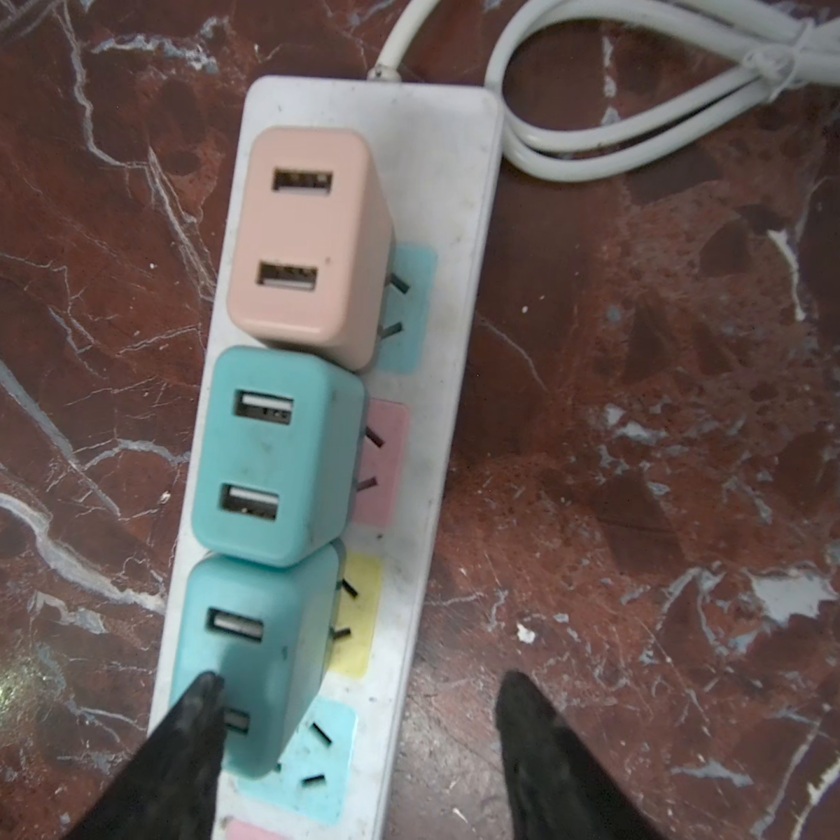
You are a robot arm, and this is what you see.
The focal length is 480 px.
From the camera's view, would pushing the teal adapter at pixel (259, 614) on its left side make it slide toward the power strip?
yes
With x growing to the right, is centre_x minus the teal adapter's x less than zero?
no
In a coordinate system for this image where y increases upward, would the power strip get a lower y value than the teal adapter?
no
